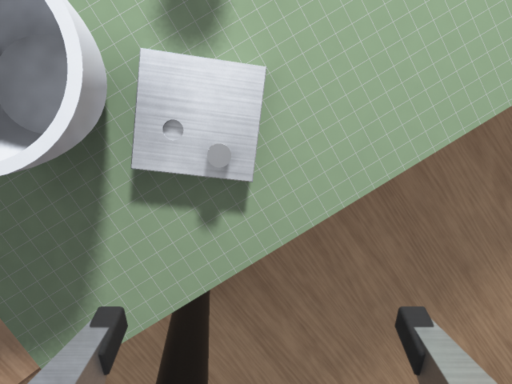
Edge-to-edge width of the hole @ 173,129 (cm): 1.1 cm
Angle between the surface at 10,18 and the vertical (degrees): 14°
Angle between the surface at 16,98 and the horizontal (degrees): 0°
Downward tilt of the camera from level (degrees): 79°
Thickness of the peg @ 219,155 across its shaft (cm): 1.2 cm
